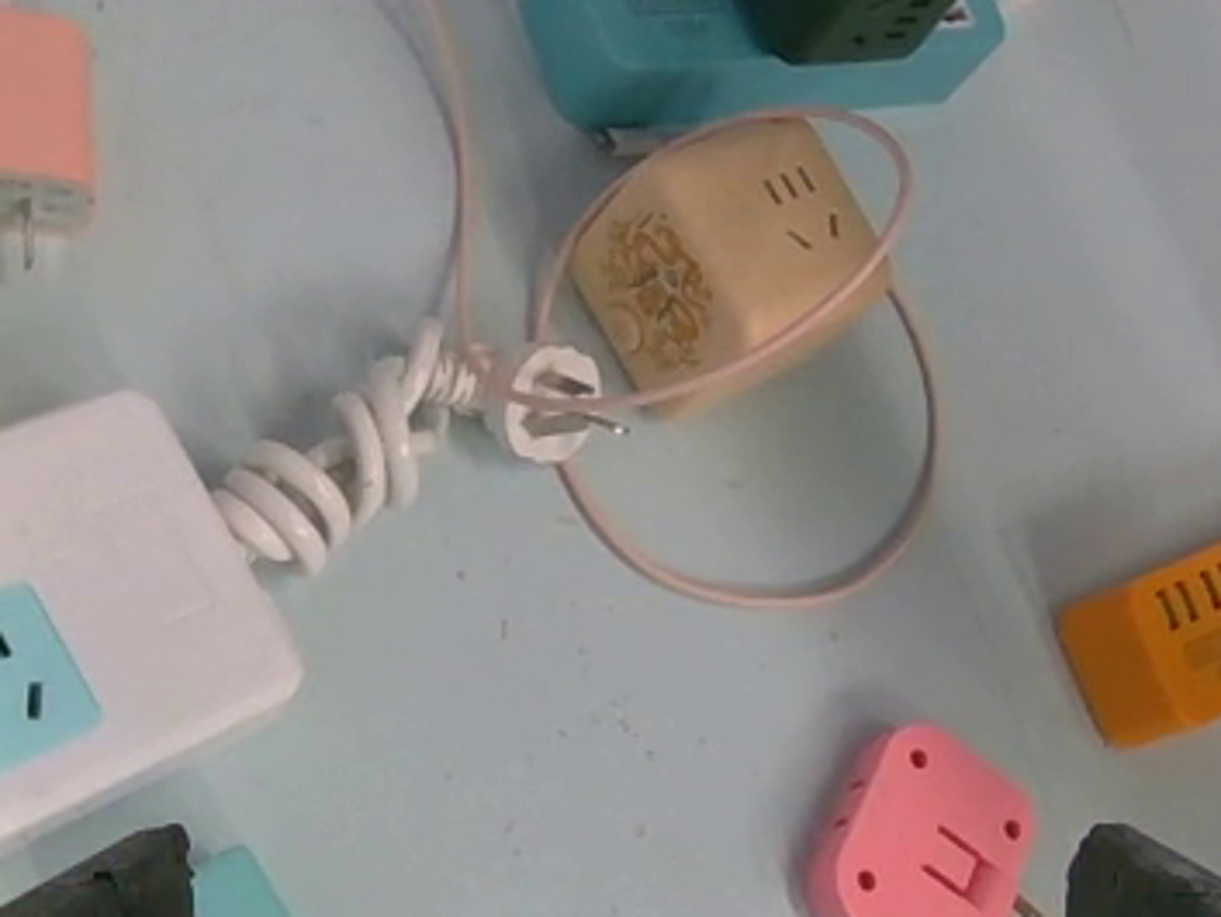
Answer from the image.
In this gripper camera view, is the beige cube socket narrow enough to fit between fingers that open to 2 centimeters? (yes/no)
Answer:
no
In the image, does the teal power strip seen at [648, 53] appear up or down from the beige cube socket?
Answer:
up
